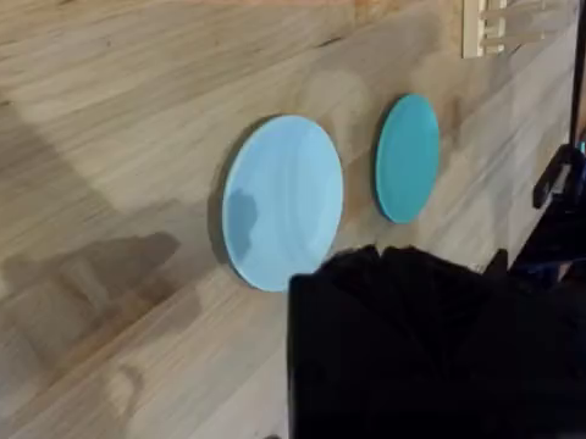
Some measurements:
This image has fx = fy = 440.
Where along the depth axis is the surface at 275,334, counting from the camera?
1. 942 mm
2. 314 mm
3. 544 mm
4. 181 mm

2

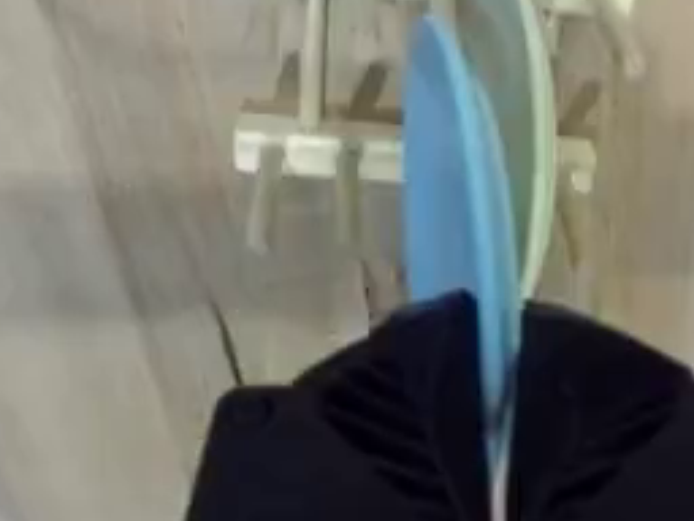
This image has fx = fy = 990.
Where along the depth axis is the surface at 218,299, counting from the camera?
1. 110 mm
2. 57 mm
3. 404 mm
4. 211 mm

3

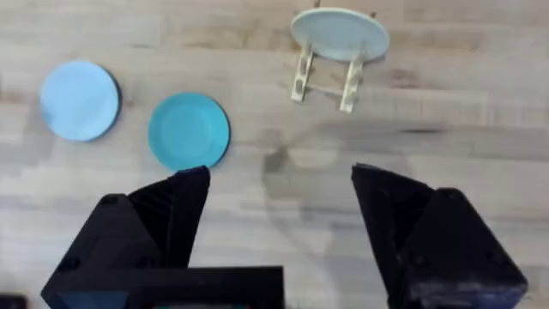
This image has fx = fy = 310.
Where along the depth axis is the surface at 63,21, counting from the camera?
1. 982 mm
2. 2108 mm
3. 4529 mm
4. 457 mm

4

